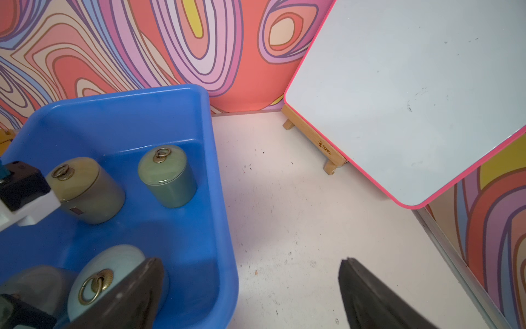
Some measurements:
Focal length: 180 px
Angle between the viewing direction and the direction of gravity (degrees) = 39
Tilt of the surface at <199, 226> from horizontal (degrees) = 2
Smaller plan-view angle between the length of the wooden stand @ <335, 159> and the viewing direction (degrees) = 37
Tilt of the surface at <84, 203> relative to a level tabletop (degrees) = 90
